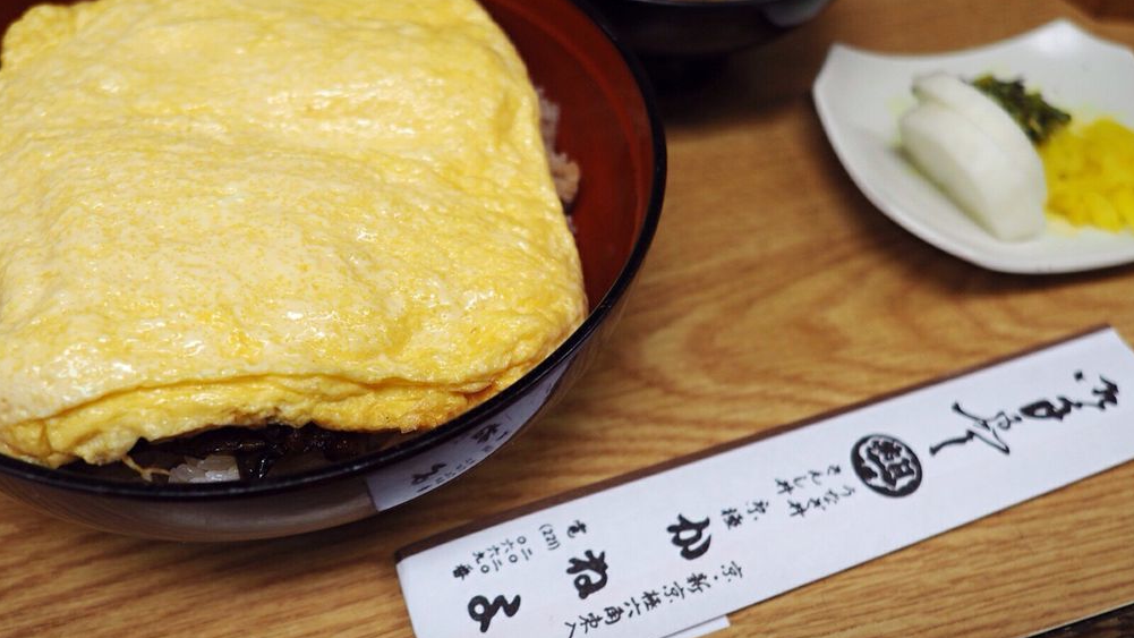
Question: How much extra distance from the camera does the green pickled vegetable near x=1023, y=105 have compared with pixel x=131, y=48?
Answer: 62 millimeters

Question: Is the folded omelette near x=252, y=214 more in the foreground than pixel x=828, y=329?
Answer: yes

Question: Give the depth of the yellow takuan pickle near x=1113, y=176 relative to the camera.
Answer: 321 millimeters

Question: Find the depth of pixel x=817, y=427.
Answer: 278 millimeters

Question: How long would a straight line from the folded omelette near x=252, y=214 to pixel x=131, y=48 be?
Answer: 61 millimeters

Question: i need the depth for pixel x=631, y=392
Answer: 286 millimeters

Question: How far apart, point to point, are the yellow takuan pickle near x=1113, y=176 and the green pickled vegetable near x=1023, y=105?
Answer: 30 millimeters

